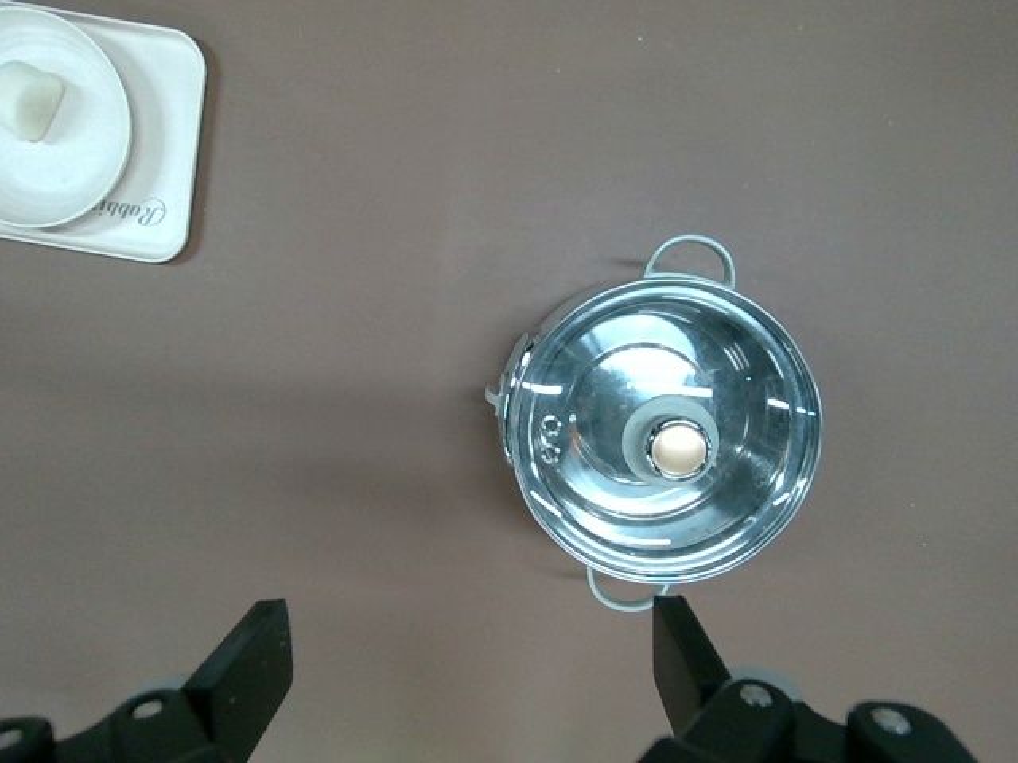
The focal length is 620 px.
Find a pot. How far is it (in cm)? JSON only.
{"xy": [659, 404], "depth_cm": 44.7}
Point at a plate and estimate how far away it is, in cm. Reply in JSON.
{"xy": [54, 178], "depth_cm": 60.1}
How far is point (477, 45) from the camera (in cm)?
58.0
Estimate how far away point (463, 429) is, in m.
0.619
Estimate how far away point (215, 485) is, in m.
0.633
